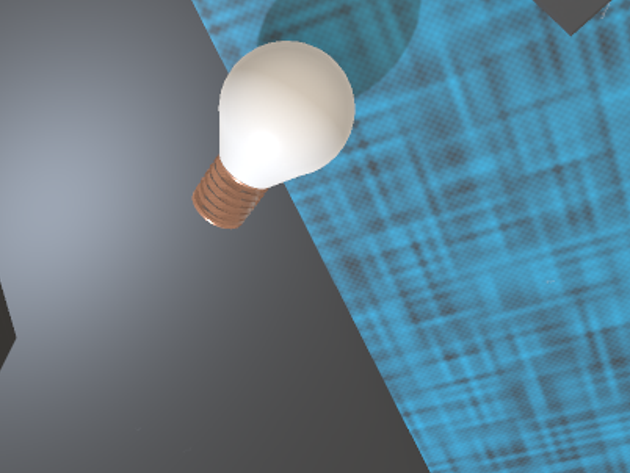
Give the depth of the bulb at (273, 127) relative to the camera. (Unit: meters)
~0.180 m
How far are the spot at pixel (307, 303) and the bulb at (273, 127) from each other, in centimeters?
~9.5 cm
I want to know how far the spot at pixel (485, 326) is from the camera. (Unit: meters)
~0.260 m
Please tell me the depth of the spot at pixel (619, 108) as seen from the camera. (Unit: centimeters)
~21.0 cm
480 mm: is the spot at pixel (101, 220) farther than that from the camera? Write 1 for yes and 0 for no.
0
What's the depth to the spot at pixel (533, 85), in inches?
~8.1 in
